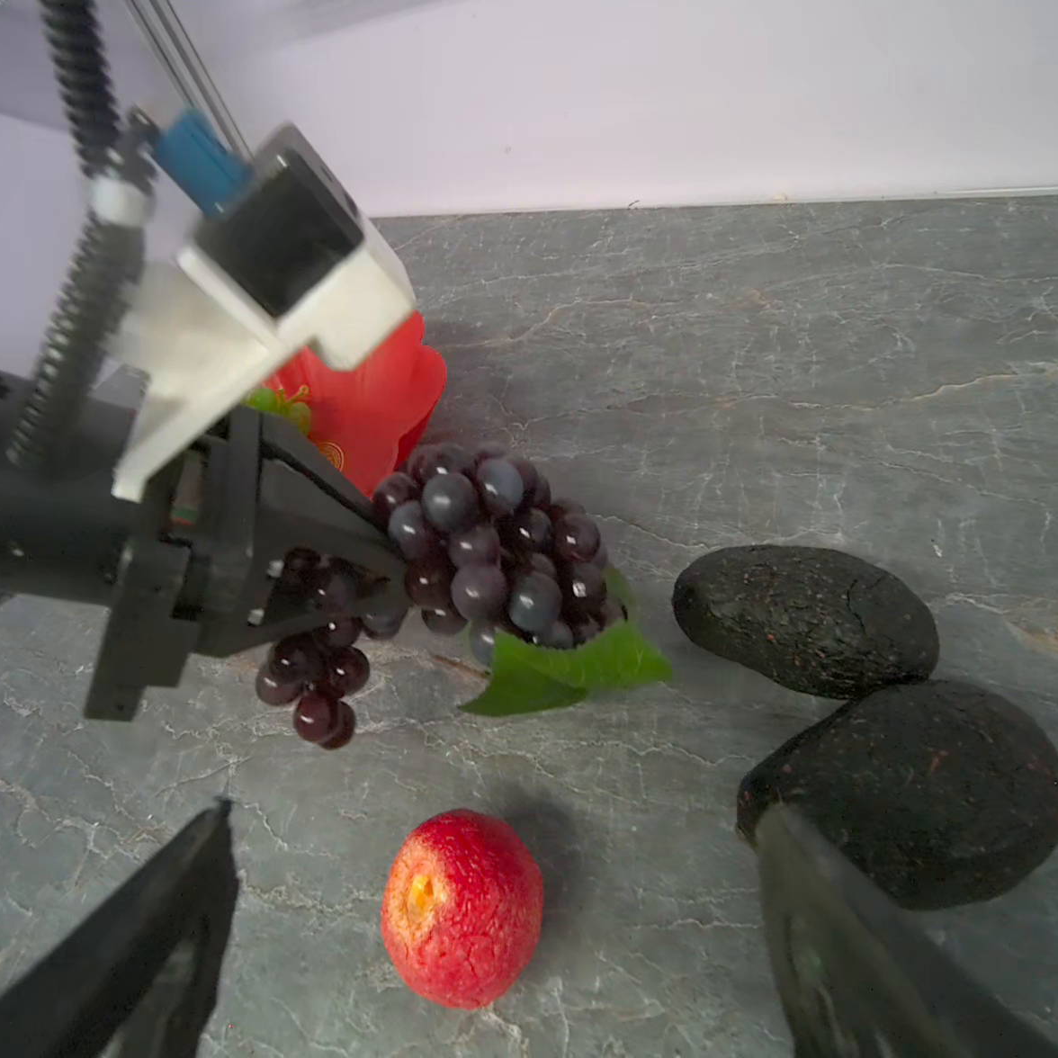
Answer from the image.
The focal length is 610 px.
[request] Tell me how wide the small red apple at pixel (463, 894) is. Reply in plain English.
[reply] It measures about 2.1 inches.
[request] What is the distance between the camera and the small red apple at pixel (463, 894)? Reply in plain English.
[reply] About 7.7 inches.
